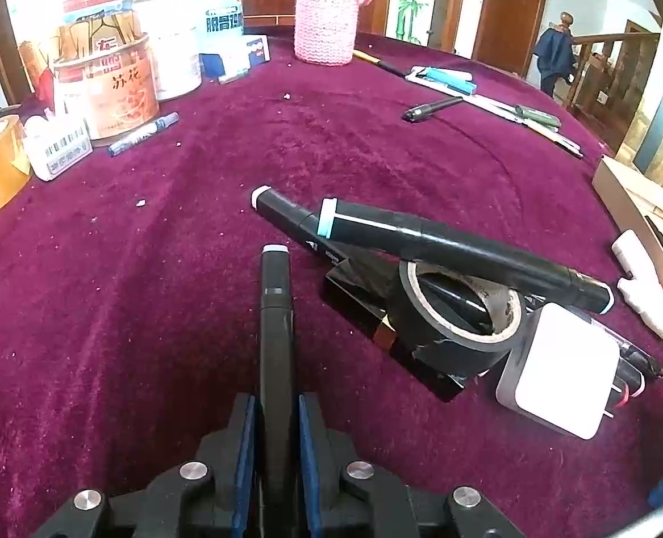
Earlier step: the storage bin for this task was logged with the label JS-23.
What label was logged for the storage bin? The storage bin was logged with the label JS-23.
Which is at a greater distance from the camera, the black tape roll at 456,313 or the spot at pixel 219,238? The spot at pixel 219,238
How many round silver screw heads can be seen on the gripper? Four screw heads.
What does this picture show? A black gripper holds a marker over a table with a purple cloth, where more markers, a roll of black tape, a white square device and several containers are lying around.
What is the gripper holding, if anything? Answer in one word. Marker
